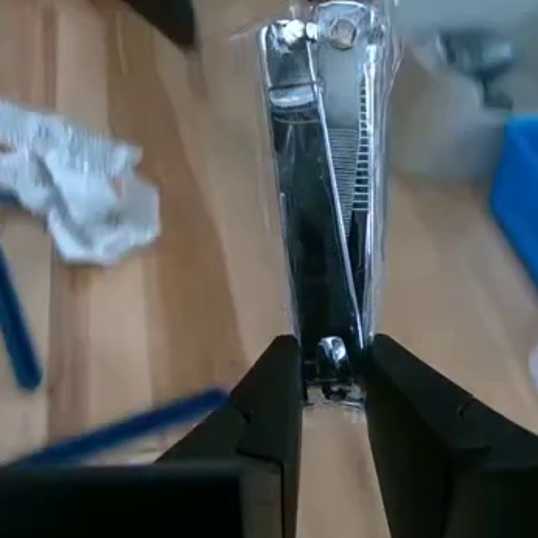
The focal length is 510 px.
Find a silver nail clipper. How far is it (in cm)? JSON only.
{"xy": [327, 52], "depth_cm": 8.8}
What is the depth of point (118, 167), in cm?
29.1
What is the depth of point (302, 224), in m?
0.093
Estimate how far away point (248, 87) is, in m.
0.367
